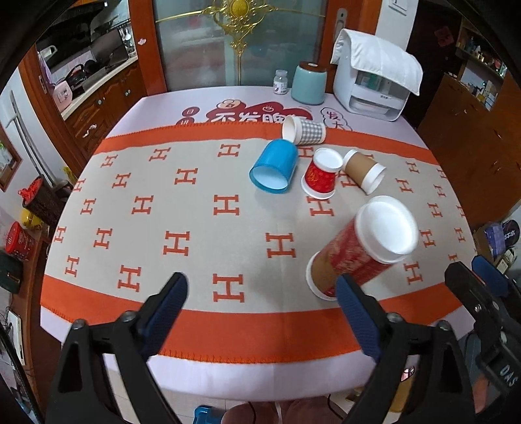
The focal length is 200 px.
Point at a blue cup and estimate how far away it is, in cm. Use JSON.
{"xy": [275, 168], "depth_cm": 33.5}
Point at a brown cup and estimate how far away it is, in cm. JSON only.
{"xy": [363, 171], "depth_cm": 36.1}
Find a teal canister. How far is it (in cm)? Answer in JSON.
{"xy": [308, 83], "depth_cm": 51.5}
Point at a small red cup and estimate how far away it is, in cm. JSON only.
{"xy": [321, 178], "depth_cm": 34.4}
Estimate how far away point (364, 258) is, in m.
0.170
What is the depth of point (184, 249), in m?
0.320
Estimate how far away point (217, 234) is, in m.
0.337
